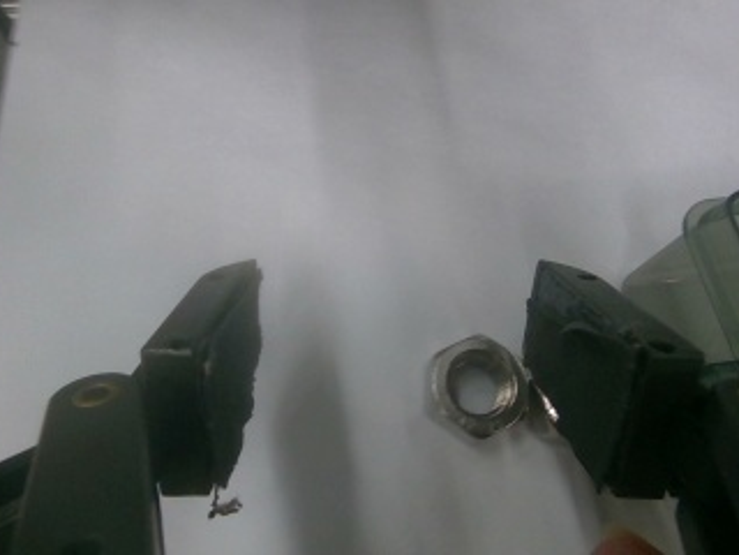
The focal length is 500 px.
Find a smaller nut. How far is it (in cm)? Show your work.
Pixel: (474, 354)
Opposite edges: (457, 342), (501, 429)
Size in the image = sqrt((501 - 457)^2 + (429 - 342)^2) = 97 px
Real size ≈ 2.1 cm
Depth = focal length * real size / size in the image = 500 * 2.1 / 97 = 10.8 cm
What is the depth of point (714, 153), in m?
0.14
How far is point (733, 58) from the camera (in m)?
0.16
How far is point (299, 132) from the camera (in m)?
0.15
